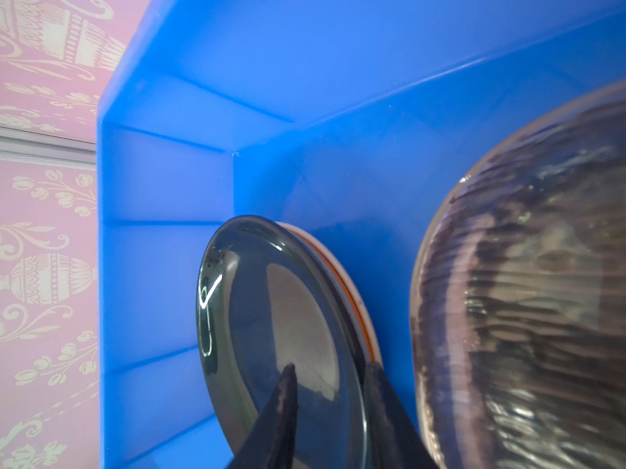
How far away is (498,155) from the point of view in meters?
0.075

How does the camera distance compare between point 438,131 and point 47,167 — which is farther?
point 47,167

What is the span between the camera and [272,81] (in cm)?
12.5

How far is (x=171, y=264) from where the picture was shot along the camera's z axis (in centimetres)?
21.7

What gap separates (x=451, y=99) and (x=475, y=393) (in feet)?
0.361

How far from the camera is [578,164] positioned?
0.211 feet

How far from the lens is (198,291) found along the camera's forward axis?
0.190 metres

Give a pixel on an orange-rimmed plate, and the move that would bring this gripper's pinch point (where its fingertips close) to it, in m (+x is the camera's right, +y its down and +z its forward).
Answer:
(352, 292), offset (0.012, -0.025, 0.021)

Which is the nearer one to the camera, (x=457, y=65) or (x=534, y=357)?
(x=534, y=357)

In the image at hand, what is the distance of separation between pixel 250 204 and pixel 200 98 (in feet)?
0.319

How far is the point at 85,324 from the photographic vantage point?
1.692ft

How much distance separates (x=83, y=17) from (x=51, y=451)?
2.050 ft

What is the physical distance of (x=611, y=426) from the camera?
0.073m

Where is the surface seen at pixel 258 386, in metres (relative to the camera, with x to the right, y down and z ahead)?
(-0.034, 0.090, 0.171)

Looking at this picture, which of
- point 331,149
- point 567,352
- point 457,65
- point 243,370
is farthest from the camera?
point 243,370

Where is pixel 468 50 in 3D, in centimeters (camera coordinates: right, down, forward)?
(6.0, -6.6, 9.7)

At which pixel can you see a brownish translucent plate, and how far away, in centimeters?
(562, 284), 7.8 centimeters

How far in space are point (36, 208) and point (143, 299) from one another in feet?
1.459

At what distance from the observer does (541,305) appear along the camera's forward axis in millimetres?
82

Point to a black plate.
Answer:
(260,308)
